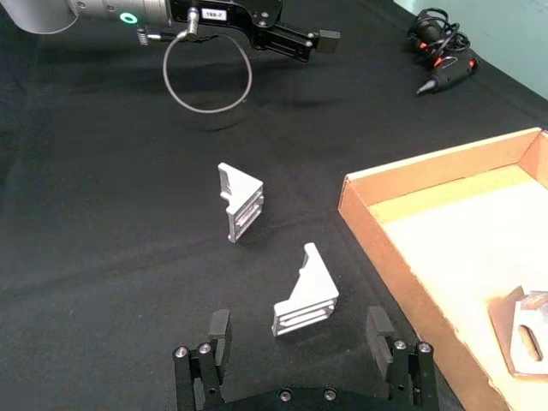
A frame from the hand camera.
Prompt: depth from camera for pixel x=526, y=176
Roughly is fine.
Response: 0.32 m

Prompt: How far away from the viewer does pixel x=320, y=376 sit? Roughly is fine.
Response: 0.20 m

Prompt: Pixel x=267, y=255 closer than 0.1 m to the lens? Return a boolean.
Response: false

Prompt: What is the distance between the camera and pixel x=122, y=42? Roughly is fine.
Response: 0.48 m

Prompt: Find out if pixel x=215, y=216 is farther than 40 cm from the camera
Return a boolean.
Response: false

